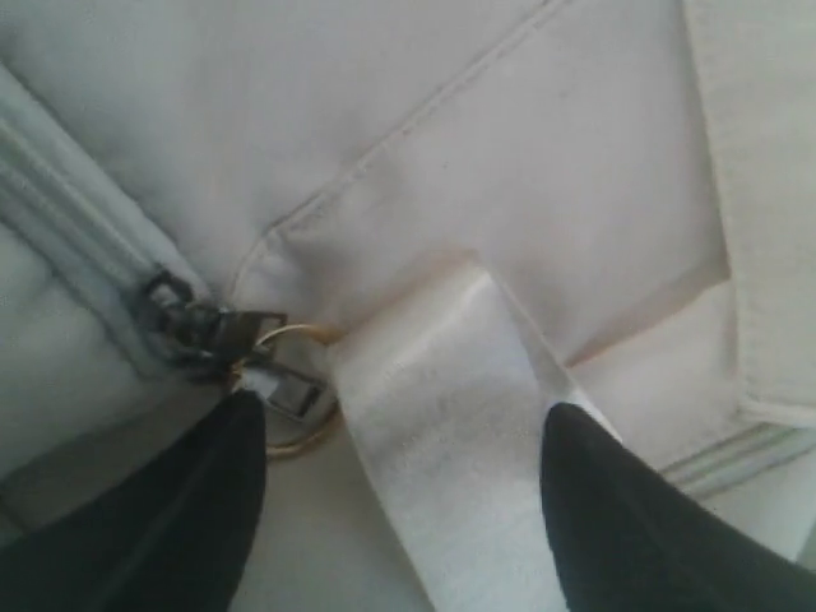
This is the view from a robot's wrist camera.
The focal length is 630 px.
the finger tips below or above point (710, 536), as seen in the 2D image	above
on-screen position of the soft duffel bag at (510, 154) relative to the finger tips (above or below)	above
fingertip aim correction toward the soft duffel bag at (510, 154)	right by 1 inch / up by 2 inches
